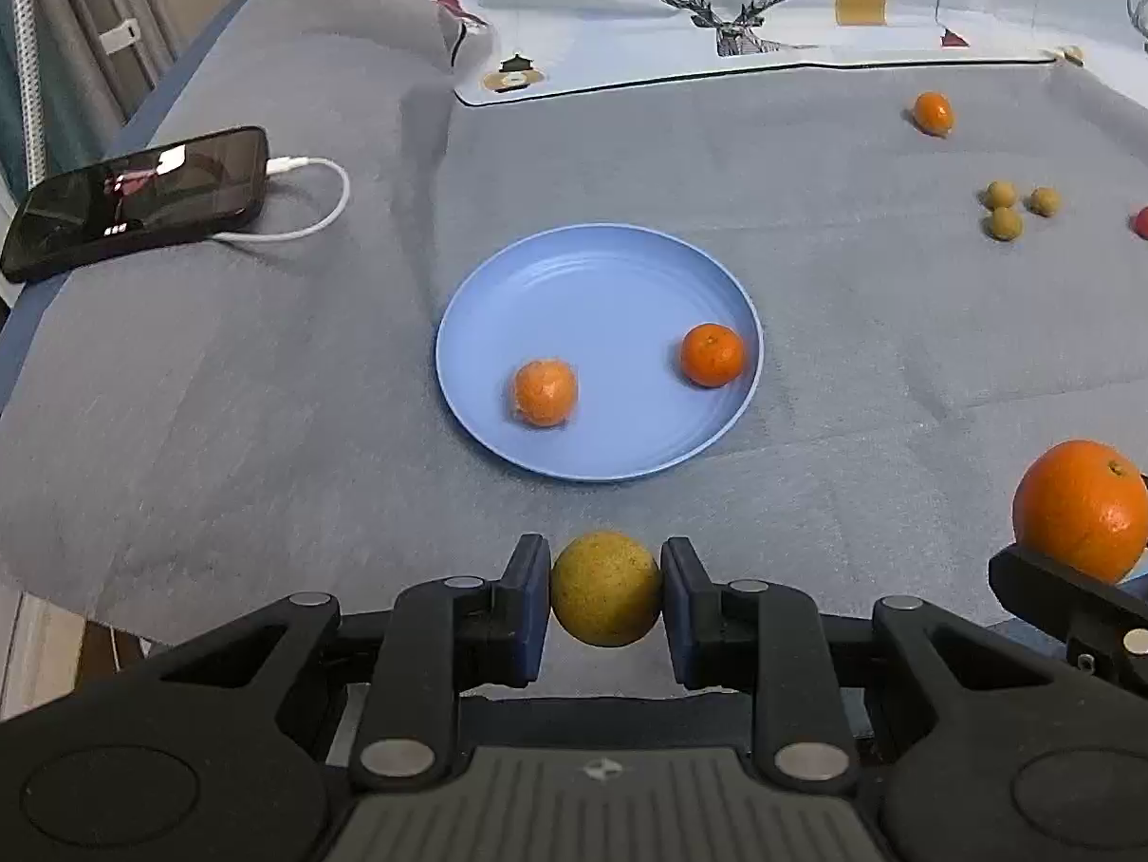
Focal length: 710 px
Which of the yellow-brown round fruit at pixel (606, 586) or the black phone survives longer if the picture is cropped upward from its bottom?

The black phone

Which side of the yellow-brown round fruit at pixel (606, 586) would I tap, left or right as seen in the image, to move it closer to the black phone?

Right

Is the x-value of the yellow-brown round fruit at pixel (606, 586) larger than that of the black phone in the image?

Yes

